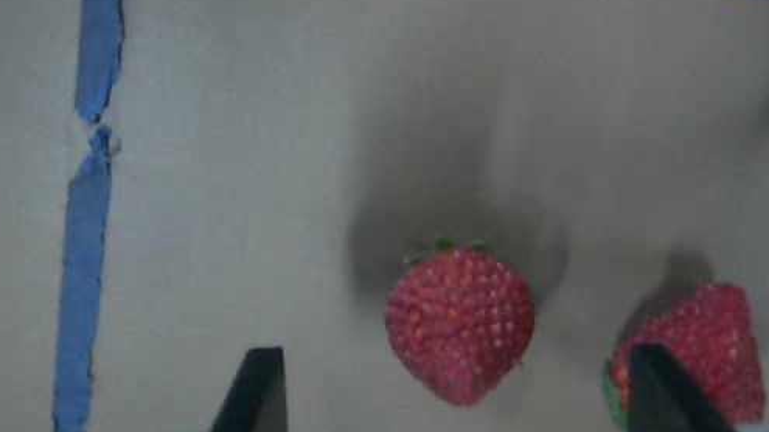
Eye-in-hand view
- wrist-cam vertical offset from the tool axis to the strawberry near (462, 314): up 2.1 cm
